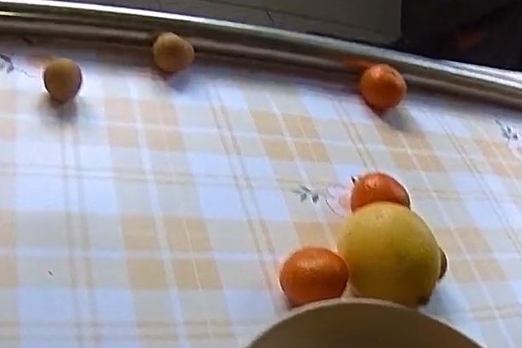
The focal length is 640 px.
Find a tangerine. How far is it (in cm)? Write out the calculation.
Pixel: (313, 272)
Opposite edges: (279, 280), (347, 267)
Size in pixels = √((347 − 279)² + (280 − 267)²) = 69 px
Real size ≈ 3.6 cm
Depth = focal length × real size / size in pixels = 640 × 3.6 / 69 = 33.4 cm
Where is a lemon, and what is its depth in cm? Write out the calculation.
Pixel: (389, 249)
Opposite edges: (338, 242), (440, 261)
Size in pixels = √((440 − 338)² + (261 − 242)²) = 104 px
Real size ≈ 5.6 cm
Depth = focal length × real size / size in pixels = 640 × 5.6 / 104 = 34.5 cm
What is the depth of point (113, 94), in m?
0.41
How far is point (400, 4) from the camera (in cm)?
165.0
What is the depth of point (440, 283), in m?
0.38
